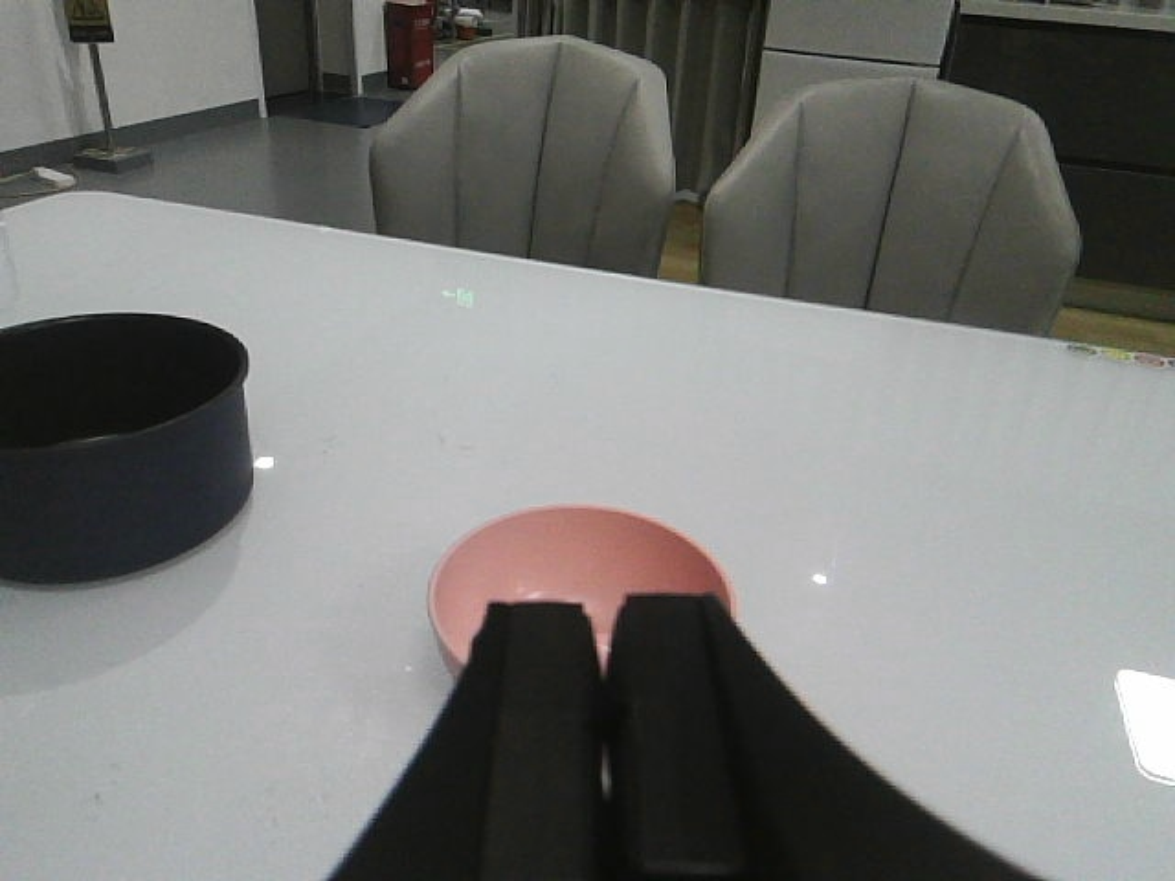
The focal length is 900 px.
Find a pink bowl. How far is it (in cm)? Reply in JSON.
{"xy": [581, 555], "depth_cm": 46.2}
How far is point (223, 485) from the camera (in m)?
0.503
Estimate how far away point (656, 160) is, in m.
1.286
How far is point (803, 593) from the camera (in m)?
0.501
